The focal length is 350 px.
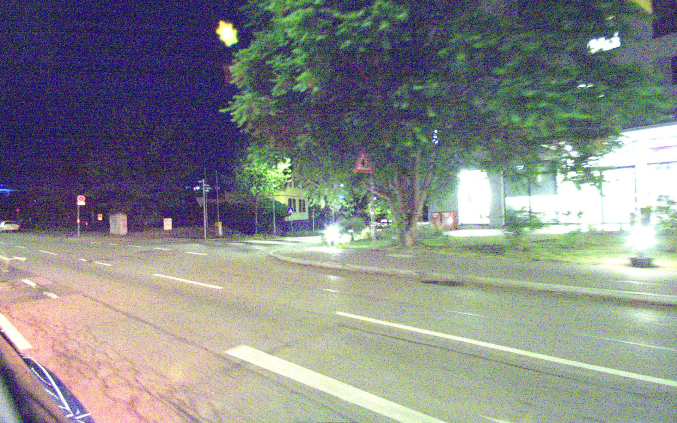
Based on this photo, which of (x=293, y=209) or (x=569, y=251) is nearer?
(x=569, y=251)

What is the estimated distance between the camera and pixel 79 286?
7692mm

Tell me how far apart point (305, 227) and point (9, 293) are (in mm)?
40781

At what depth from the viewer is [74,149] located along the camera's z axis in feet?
121

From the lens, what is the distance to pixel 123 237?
27098mm

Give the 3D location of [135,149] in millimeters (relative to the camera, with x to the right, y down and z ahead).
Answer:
(-15897, -4706, 28245)

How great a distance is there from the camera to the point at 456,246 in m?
12.2

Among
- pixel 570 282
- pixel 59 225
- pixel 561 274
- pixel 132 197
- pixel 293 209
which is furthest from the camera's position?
pixel 59 225

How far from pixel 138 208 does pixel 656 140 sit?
32.7 meters

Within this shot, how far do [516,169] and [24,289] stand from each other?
13.6 metres

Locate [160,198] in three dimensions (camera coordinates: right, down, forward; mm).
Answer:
(-16353, -1055, 33257)

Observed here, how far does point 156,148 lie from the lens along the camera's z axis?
92.2 ft

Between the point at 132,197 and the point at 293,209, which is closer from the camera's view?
the point at 132,197

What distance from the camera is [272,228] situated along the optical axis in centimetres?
3794

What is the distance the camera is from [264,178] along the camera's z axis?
110ft

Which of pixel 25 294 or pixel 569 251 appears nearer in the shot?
pixel 25 294

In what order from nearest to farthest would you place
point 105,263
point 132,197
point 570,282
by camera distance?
point 570,282 → point 105,263 → point 132,197

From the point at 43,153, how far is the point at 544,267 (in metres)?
53.8

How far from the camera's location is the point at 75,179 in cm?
3856

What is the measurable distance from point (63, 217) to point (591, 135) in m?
52.0

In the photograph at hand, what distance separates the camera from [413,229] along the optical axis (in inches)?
456

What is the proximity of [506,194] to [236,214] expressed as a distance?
1050 inches

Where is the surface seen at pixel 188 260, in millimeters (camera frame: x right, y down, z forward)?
(-4978, 1684, 12061)
